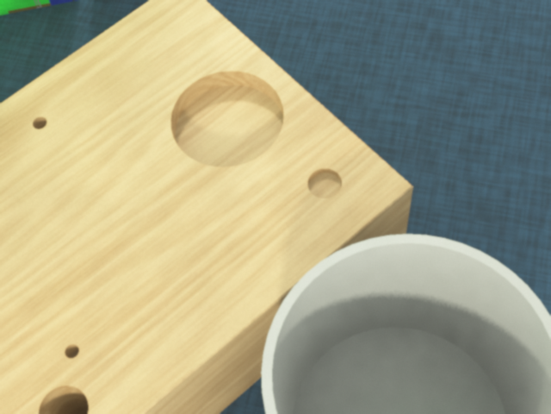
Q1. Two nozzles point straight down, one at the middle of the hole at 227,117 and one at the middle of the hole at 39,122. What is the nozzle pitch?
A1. ~7 centimeters.

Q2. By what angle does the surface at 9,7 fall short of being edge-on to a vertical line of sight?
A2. ~0 degrees.

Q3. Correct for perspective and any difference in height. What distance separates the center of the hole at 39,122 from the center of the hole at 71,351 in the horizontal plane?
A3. ~9 centimeters.

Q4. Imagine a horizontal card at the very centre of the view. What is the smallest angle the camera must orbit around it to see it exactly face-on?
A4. ~27 degrees.

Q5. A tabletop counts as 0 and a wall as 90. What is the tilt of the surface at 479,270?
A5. ~90 degrees.

